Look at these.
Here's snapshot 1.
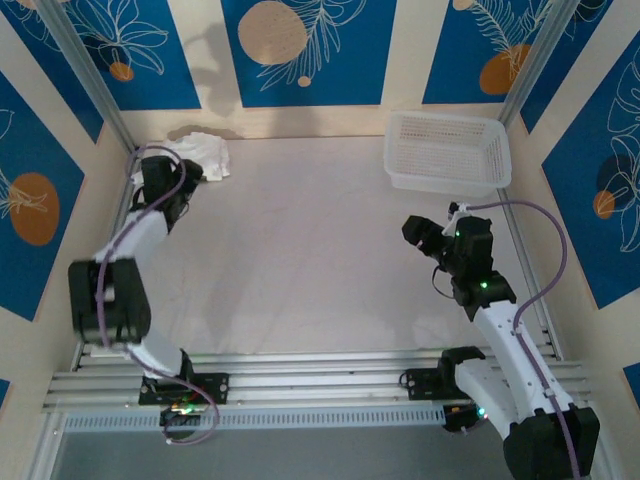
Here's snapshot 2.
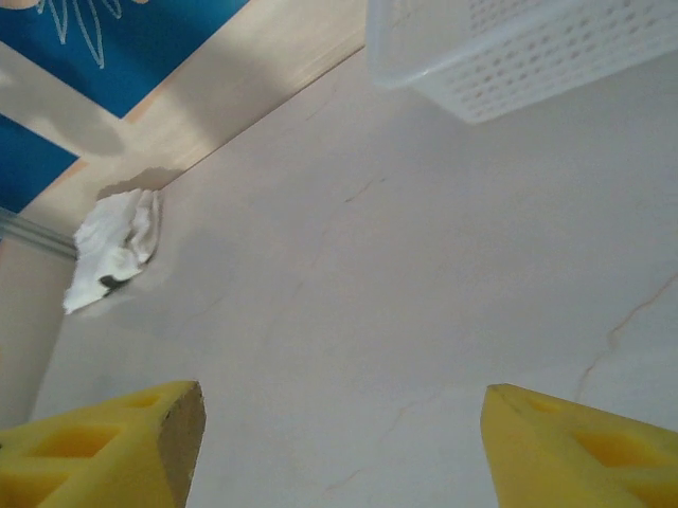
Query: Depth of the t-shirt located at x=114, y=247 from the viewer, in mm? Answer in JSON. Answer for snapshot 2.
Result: {"answer_mm": 637}
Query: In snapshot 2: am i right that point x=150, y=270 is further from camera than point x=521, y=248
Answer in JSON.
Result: {"answer": true}
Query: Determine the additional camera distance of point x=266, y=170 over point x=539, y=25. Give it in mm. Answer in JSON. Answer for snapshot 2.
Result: {"answer_mm": 305}
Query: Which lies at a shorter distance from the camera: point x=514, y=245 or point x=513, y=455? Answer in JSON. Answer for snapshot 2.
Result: {"answer": "point x=513, y=455"}
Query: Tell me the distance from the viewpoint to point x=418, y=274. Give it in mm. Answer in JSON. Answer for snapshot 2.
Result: {"answer_mm": 332}
